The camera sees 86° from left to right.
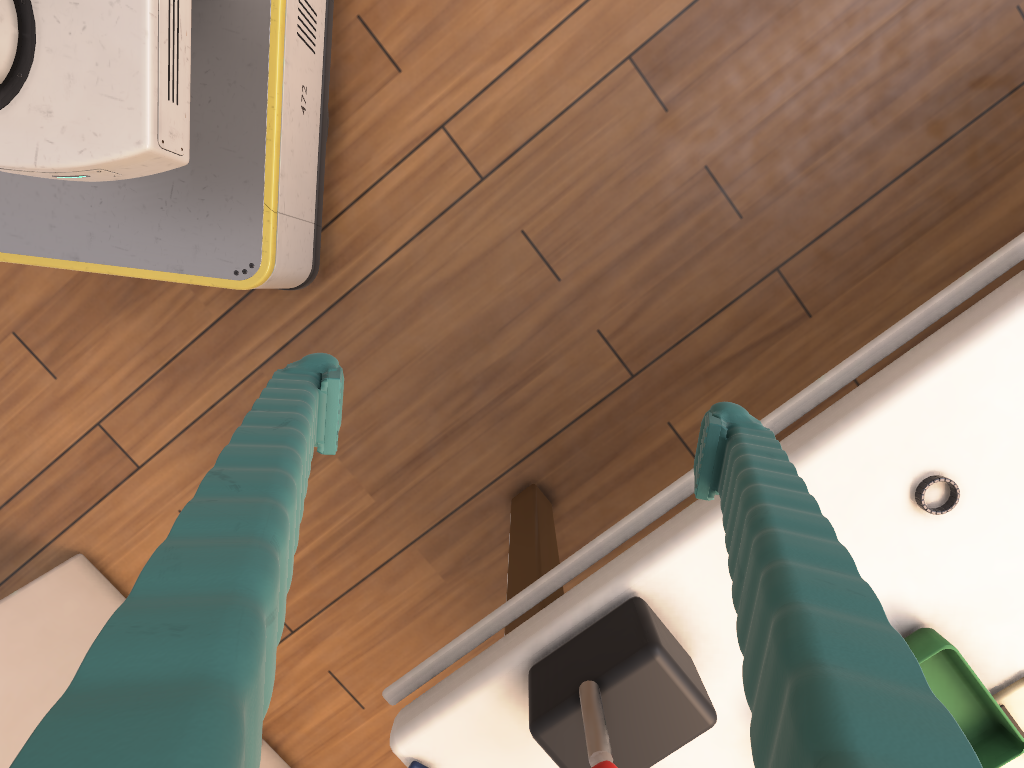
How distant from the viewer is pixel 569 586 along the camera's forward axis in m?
1.278

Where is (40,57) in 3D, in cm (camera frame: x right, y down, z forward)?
(-51.8, -35.9, 60.5)

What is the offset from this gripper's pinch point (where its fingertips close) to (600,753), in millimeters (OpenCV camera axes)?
(53, 223, 58)

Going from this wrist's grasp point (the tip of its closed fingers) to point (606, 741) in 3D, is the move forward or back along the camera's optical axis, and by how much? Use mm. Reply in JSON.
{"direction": "forward", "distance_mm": 67}

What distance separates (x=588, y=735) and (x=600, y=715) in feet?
0.060

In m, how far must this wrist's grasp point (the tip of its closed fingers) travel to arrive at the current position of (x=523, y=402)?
0.902

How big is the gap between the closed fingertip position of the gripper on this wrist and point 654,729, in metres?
0.302

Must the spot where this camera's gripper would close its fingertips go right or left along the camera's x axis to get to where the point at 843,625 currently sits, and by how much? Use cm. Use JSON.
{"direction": "right", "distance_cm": 5.6}

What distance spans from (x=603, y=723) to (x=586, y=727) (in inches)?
0.48

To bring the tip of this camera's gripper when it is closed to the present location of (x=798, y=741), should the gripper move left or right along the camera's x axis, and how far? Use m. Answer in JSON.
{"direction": "right", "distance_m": 0.037}

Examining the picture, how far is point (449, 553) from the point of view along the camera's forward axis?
4.163 ft

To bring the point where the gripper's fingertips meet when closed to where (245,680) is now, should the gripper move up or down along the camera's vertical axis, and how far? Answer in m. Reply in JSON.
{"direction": "down", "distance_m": 0.022}

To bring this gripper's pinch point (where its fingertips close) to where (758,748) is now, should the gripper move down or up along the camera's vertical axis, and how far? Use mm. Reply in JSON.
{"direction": "down", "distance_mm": 48}

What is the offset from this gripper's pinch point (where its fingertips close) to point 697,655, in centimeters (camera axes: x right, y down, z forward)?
(16.7, 23.1, 20.5)

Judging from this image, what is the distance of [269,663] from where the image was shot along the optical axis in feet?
0.327

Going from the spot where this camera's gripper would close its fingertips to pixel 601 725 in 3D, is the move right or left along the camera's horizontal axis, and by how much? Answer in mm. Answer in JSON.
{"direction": "right", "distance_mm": 57}

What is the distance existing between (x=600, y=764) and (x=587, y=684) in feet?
0.255

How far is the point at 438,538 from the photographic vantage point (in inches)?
49.72

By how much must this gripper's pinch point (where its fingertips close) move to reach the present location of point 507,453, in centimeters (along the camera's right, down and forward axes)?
(-1.5, 13.5, 92.3)

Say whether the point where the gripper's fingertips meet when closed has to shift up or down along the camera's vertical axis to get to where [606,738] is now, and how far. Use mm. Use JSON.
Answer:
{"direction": "down", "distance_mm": 221}
